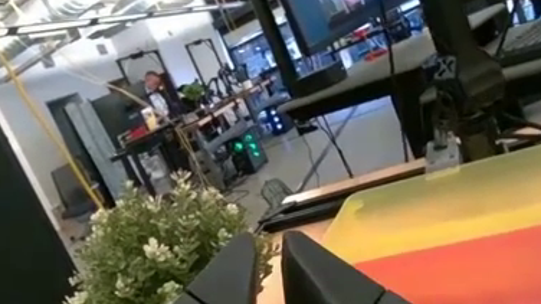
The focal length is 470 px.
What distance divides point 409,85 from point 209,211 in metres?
0.86

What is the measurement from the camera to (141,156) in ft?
14.89

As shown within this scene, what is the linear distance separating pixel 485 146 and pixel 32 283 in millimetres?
2593

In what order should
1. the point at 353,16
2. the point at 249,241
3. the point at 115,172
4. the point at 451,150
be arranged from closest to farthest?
the point at 249,241
the point at 451,150
the point at 353,16
the point at 115,172

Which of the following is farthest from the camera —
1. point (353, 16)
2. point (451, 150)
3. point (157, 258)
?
point (353, 16)

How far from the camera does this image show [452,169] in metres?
0.63

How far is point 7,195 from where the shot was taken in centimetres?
254.7

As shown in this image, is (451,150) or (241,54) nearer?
(451,150)

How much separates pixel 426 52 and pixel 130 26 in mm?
4656

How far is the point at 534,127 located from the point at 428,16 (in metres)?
0.25

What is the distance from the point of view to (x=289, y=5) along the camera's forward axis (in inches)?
47.85

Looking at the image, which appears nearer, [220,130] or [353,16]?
[353,16]

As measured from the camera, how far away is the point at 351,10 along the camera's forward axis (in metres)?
1.38

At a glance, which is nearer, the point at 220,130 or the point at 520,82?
the point at 520,82

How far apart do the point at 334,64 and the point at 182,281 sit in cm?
107.7

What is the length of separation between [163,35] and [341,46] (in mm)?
4318

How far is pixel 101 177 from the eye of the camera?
456.1cm

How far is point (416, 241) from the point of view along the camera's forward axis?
23.34 inches

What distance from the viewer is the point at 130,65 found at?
16.811 feet

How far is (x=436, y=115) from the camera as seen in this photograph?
71.0cm

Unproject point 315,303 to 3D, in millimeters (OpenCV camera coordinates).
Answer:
(8, 26, 80)

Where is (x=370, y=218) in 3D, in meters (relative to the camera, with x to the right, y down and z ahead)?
(0.135, 0.092, 0.657)

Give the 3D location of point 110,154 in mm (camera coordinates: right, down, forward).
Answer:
(-1640, 30, 4603)
